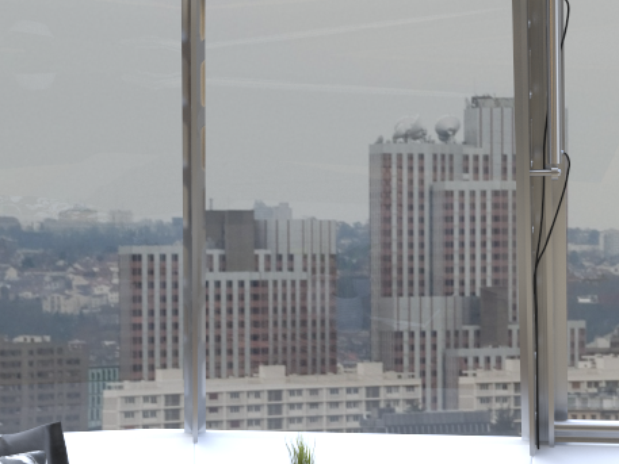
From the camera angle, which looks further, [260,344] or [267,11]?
[260,344]

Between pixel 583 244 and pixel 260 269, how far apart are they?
153cm

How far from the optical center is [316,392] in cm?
589

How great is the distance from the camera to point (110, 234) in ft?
18.8

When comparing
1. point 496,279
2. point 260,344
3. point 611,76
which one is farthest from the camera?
point 260,344

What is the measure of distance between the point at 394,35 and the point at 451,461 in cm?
193

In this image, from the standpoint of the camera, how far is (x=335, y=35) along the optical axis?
215 inches

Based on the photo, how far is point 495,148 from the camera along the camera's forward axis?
540 cm

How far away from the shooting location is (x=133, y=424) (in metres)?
5.99

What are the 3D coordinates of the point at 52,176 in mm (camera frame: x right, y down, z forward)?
(-1177, -251, 5566)

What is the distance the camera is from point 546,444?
5.49m

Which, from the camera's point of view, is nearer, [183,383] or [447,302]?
[447,302]

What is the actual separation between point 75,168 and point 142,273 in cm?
61

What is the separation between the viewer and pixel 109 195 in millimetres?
5667

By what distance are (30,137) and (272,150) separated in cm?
110

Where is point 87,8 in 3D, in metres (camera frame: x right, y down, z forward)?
(-0.98, -0.99, 5.43)

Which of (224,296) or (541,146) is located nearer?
(541,146)

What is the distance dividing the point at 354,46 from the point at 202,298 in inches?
56.4

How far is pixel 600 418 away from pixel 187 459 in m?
1.96

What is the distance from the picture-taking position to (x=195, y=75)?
17.6ft

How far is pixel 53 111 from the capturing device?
5.50 metres

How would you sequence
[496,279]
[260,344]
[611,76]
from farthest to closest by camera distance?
1. [260,344]
2. [496,279]
3. [611,76]

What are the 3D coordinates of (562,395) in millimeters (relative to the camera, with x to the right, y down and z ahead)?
(1186, 767, 5557)
